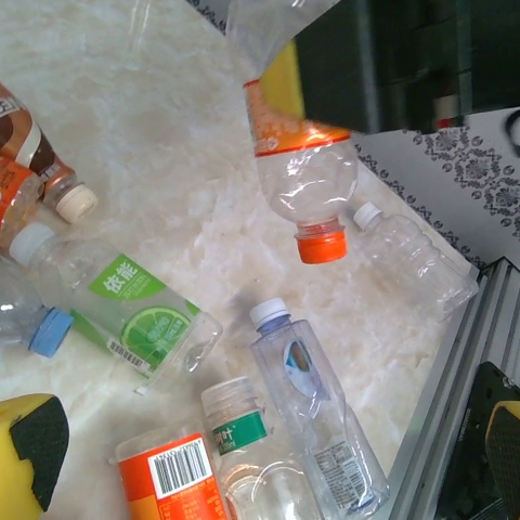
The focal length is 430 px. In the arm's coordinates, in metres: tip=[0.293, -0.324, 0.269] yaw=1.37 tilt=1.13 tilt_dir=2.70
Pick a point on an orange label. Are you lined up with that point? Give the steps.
Orange label: at (168, 481)
Where the gripper would land if lowered straight down: (102, 514)
Gap right in the image ≈ 0.025 m
Gap up in the image ≈ 0.013 m
Image right, in the arm's axes = (cos(yaw), sin(yaw)) = (cos(1.37), sin(1.37)) = (0.199, 0.980)
Image up, in the arm's axes = (-sin(yaw), cos(yaw)) = (-0.980, 0.199)
Move = gap right × image right + gap up × image up = 0.025 × (0.199, 0.980) + 0.013 × (-0.980, 0.199) = (-0.008, 0.027) m
Target = tip + move = (0.293, -0.324) + (-0.008, 0.027) = (0.285, -0.297) m
Length of the move = √((-0.008)² + 0.027²) = 0.028 m
Lined up (within 0.02 m)? 0.028 ≥ 0.02, so no
